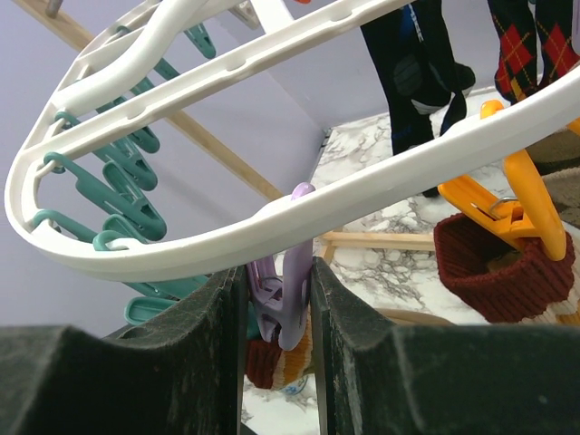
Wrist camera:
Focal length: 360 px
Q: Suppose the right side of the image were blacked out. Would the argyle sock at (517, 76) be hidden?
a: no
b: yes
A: b
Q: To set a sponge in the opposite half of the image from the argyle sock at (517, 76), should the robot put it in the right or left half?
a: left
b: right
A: a
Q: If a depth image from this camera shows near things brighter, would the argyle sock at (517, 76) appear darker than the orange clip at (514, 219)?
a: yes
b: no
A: a
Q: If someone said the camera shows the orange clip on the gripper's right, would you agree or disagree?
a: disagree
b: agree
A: b
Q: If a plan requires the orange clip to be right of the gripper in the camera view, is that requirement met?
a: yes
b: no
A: a
